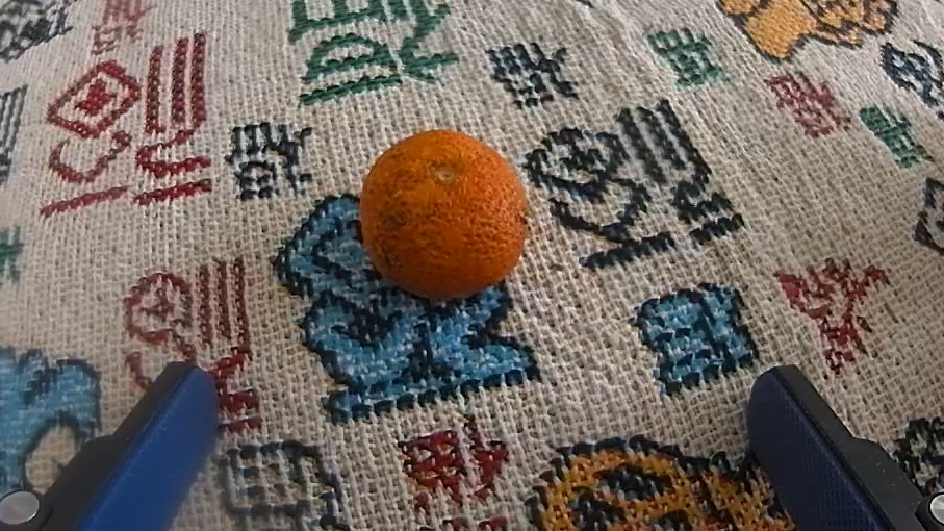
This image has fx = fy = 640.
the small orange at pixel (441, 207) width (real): 2.9 cm
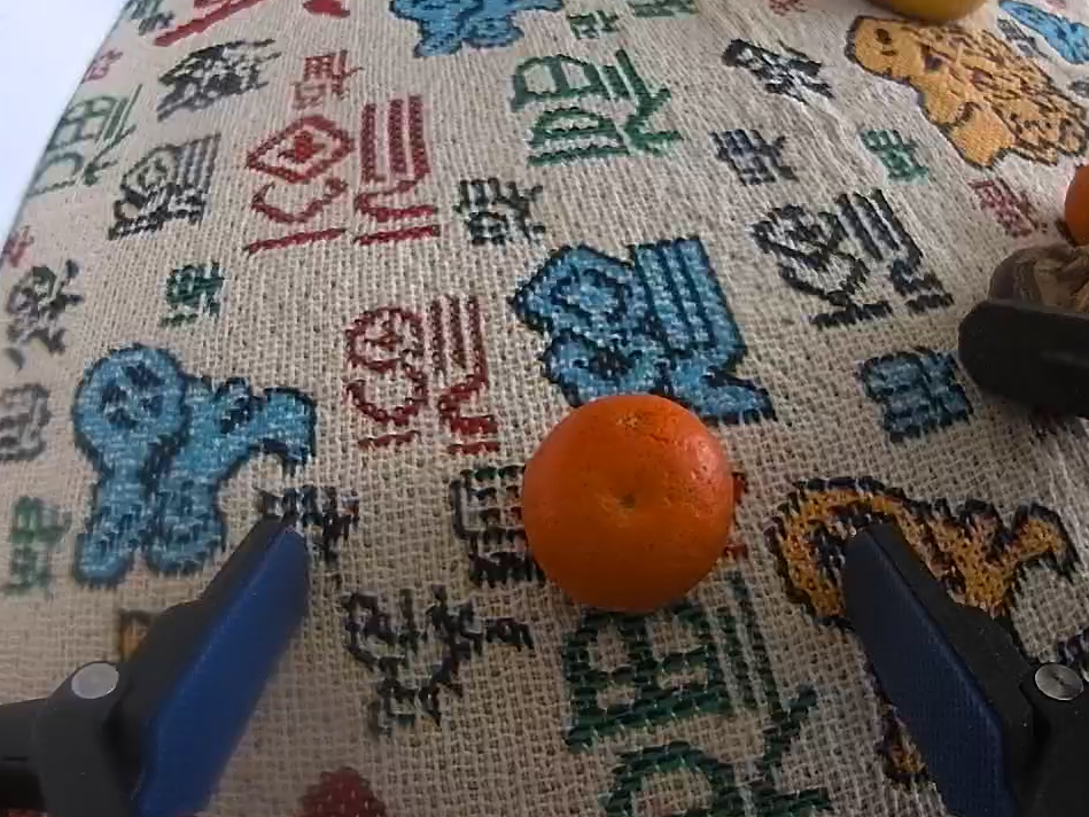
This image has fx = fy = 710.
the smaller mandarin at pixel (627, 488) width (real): 3.2 cm
